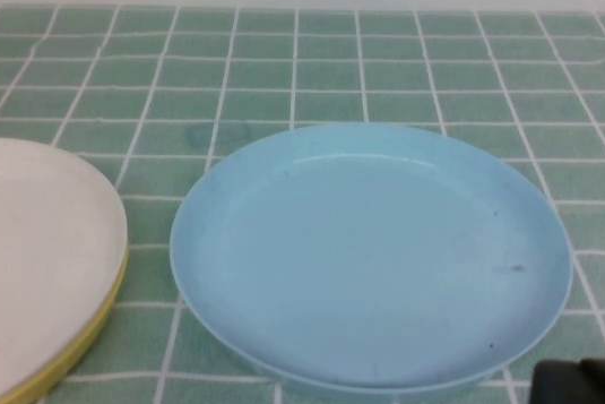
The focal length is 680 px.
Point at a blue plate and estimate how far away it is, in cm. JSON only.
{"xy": [370, 254], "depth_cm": 34.2}
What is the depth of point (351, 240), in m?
0.350
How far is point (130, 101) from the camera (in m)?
0.443
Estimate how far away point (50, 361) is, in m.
0.274
